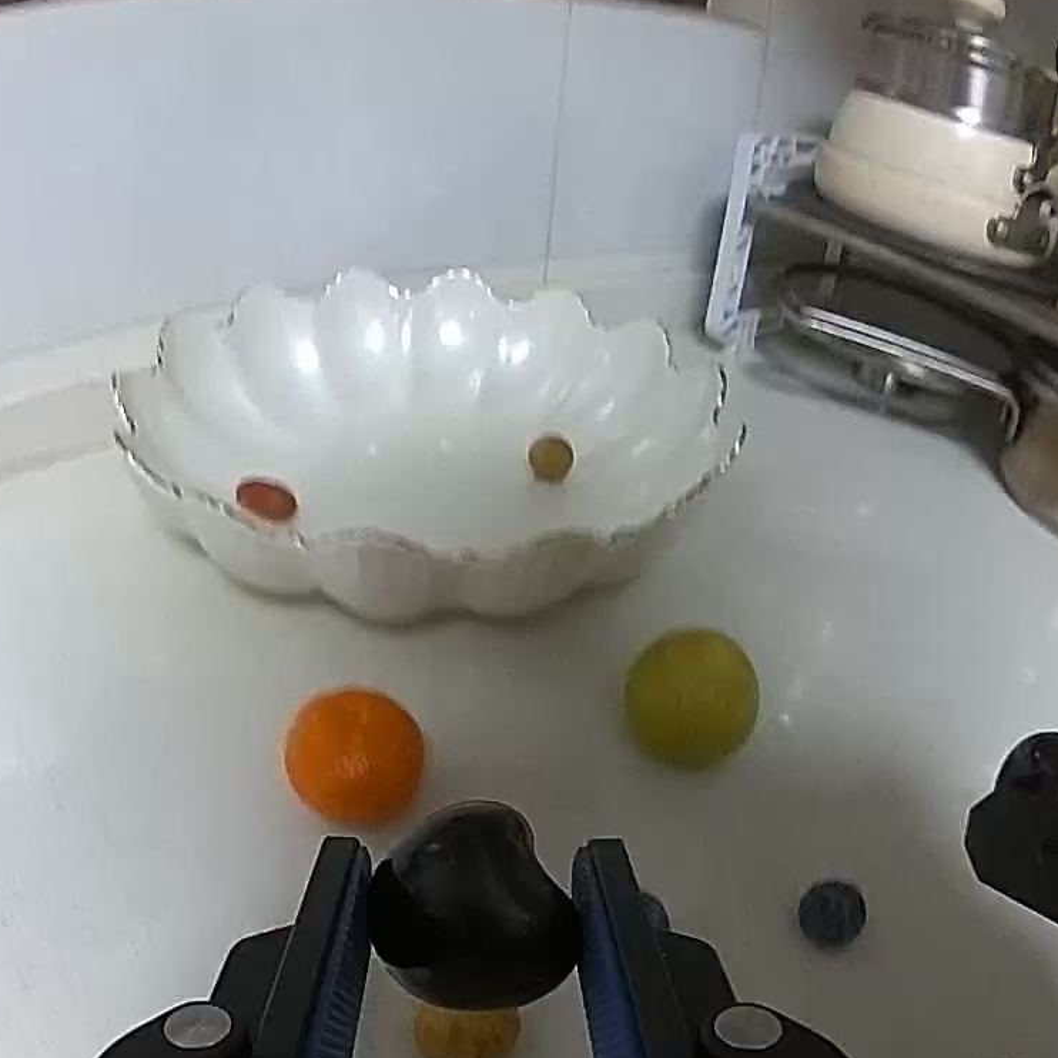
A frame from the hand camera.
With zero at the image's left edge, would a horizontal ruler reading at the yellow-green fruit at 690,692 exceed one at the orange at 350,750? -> Yes.
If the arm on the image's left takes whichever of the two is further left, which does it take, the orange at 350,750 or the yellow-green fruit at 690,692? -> The orange.
